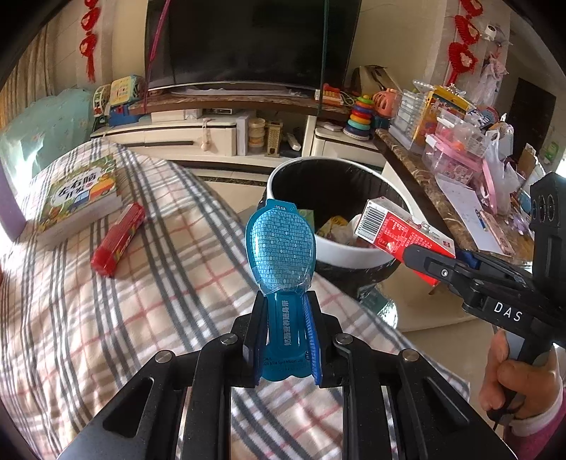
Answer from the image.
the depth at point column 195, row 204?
Depth: 24.8 cm.
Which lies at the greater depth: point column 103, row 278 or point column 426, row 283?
Looks like point column 426, row 283.
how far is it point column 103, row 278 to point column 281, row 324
It comes to 20.5 cm.
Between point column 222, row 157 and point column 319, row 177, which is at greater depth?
Point column 222, row 157.
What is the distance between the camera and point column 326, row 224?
Maybe 33.5 cm.
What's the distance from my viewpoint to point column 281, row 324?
It's 10.6 cm away.
